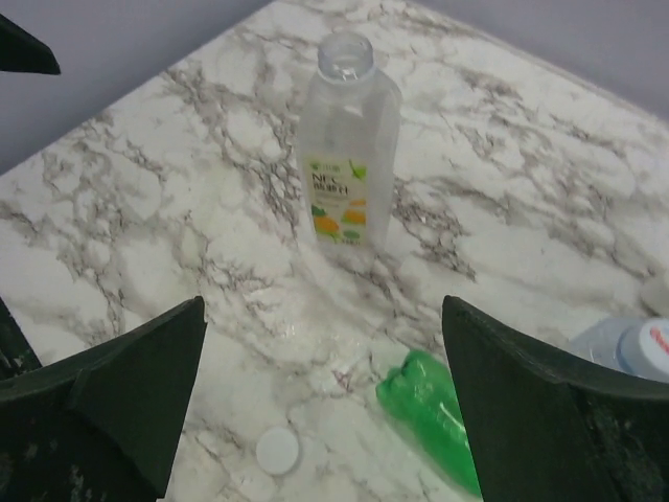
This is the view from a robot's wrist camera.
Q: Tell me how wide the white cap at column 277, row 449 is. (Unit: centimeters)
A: My estimate is 3.7 cm.
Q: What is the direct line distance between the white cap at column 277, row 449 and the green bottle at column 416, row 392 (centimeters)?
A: Approximately 13.8 cm.
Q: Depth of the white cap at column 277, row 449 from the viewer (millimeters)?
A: Somewhere near 362 mm.
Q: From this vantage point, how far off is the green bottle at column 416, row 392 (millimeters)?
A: Depth: 322 mm.
